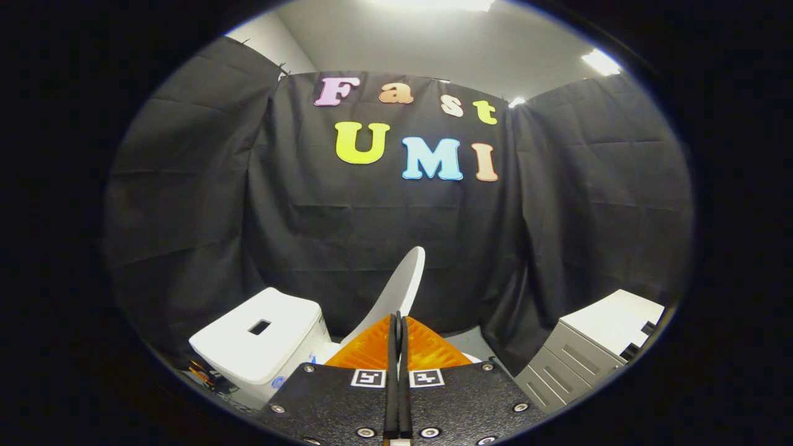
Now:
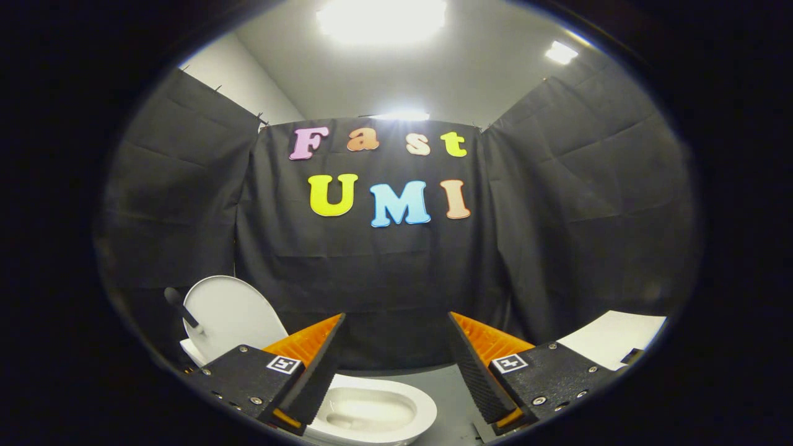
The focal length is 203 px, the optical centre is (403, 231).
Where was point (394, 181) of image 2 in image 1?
[427, 136]
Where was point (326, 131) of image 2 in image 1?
[356, 81]
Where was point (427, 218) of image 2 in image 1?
[460, 176]
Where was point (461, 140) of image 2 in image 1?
[492, 109]
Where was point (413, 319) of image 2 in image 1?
[433, 278]
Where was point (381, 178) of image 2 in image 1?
[414, 131]
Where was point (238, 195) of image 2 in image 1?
[252, 140]
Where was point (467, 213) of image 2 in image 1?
[495, 177]
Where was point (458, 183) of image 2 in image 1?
[488, 148]
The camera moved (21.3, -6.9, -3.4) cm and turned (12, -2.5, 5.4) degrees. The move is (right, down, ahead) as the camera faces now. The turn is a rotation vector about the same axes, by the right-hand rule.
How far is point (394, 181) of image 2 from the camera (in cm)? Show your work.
Same point in image 1: (427, 136)
Lens distortion: too large to triangulate
Estimated depth ~ 130.5 cm
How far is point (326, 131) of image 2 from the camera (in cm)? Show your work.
Same point in image 1: (356, 81)
Lens distortion: too large to triangulate
Estimated depth ~ 135.5 cm
